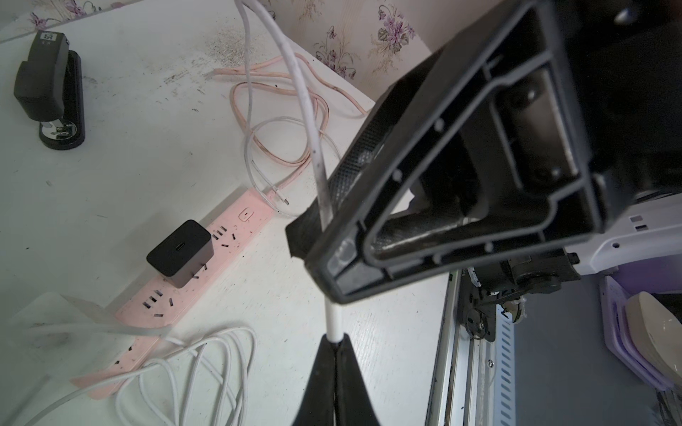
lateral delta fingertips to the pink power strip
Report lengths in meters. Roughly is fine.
About 0.17 m to the left.
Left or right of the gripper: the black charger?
My answer: left.
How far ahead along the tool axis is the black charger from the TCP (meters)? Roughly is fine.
Approximately 0.11 m.
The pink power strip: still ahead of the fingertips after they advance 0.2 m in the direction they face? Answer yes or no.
No
